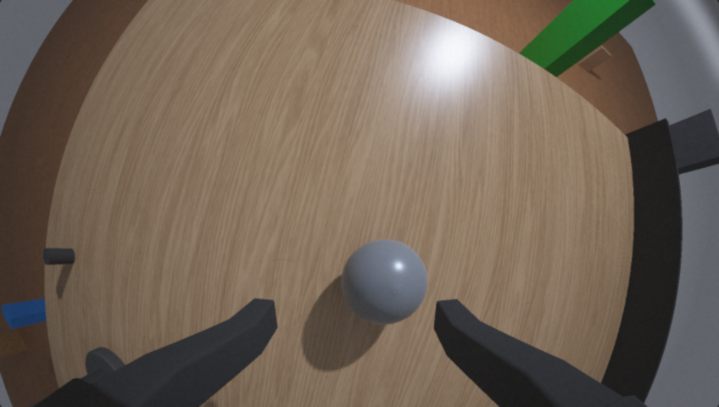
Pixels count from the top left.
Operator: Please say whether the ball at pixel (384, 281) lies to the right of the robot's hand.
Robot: Yes
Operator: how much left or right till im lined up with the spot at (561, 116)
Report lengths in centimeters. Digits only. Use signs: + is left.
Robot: -30
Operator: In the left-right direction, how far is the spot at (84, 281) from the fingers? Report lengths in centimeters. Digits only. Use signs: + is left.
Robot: 34
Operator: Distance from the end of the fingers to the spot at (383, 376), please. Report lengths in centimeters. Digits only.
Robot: 17
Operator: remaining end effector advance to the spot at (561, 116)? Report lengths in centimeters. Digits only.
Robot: 20
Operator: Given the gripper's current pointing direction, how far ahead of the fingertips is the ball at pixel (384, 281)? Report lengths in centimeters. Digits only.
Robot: 6
